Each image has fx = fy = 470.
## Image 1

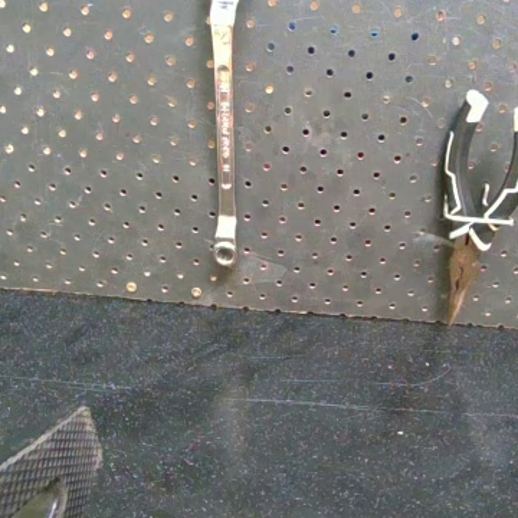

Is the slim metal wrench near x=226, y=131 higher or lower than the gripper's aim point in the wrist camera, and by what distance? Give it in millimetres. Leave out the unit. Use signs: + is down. -12
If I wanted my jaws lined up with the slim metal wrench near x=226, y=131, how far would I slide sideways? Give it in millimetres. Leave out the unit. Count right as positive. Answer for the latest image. -71
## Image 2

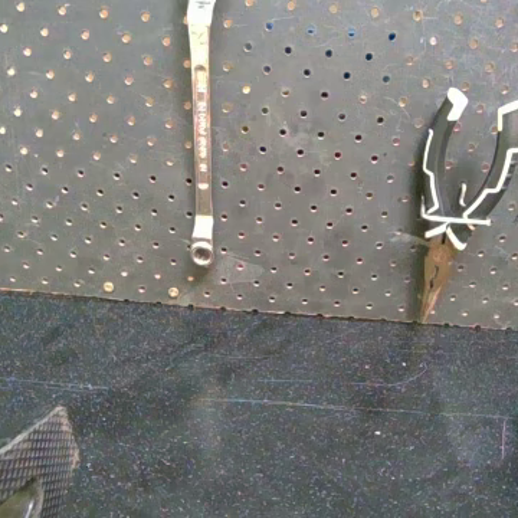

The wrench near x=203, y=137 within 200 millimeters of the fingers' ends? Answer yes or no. No
